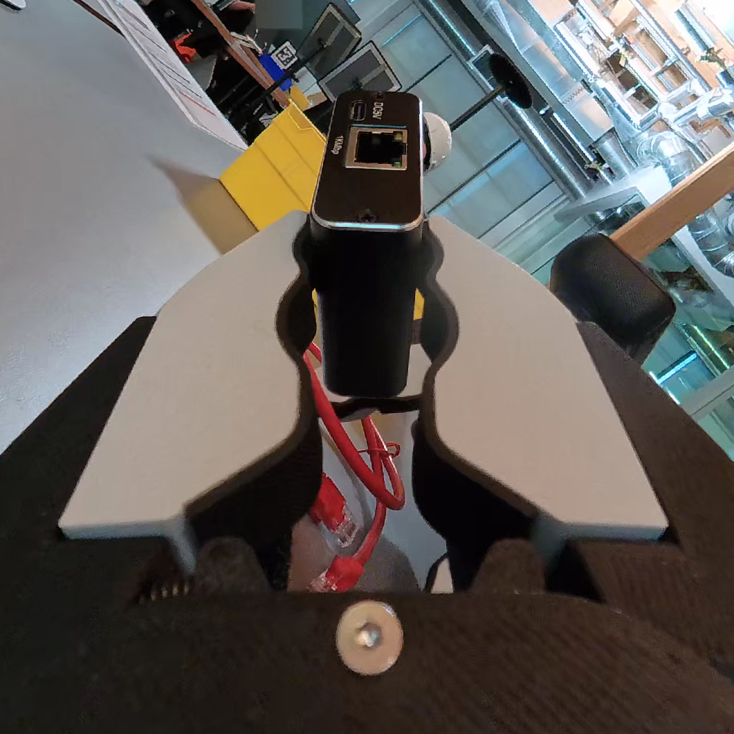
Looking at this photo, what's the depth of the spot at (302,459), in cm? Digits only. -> 7.6
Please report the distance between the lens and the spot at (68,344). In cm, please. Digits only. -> 19.3
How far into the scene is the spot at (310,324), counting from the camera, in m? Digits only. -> 0.106
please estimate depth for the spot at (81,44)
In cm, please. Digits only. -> 40.3
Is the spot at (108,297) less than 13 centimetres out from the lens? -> No.
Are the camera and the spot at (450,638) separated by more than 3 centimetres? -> Yes.
